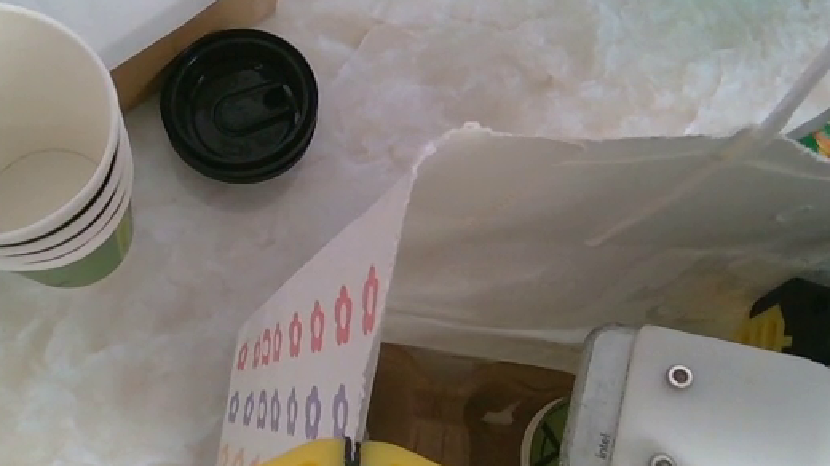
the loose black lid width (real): 9 cm
